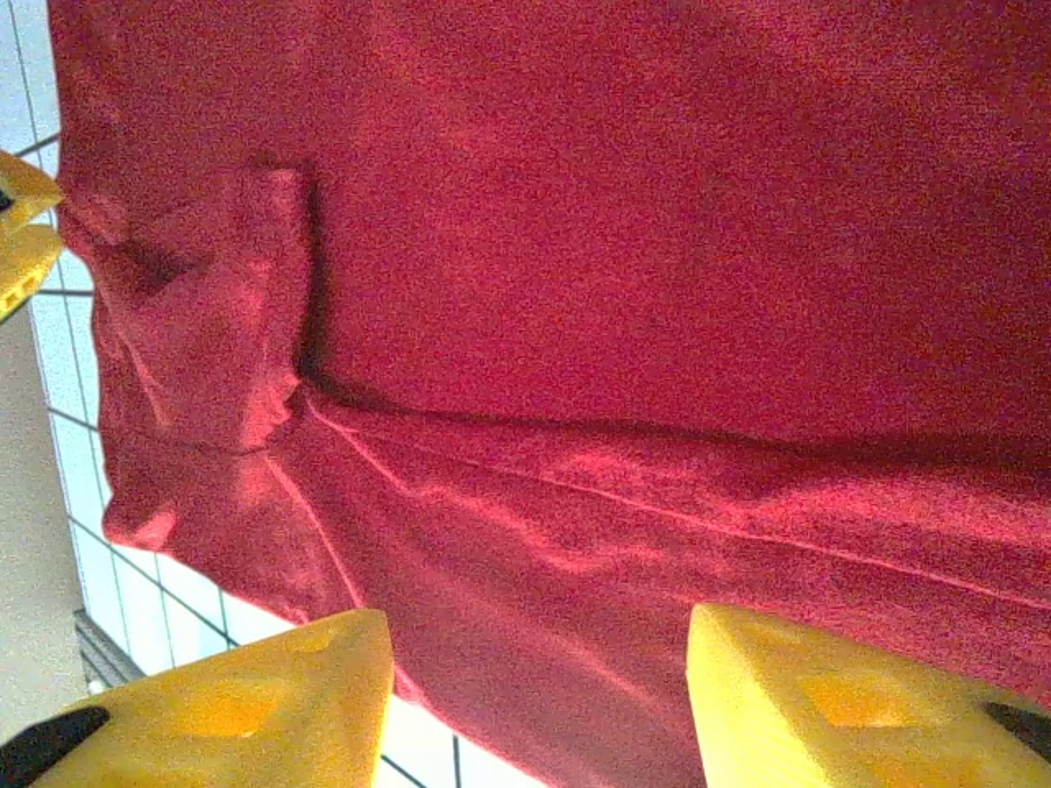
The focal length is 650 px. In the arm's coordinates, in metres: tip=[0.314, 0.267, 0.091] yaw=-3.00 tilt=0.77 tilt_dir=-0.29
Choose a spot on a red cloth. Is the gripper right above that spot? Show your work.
Red cloth: pixel (624, 329)
Spot straight below the gripper: (745, 510)
Gap right in the picture: about -0.034 m
Gap up in the picture: about 0.039 m
Picture right, in the arm's axes = (cos(yaw), sin(yaw)) = (cos(-3.00), sin(-3.00)) = (-0.990, -0.141)
Picture up, in the arm's axes = (-sin(yaw), cos(yaw)) = (0.141, -0.990)
Move = gap right * picture right + gap up * picture up = -0.034 * (-0.990, -0.141) + 0.039 * (0.141, -0.990) = (0.039, -0.034) m
Goal = tip + move = (0.314, 0.267) + (0.039, -0.034) = (0.353, 0.233) m
Length of the move = sqrt(0.039^2 + (-0.034)^2) = 0.052 m
Lined up (within 0.02 m)? 0.052 >= 0.02, so no
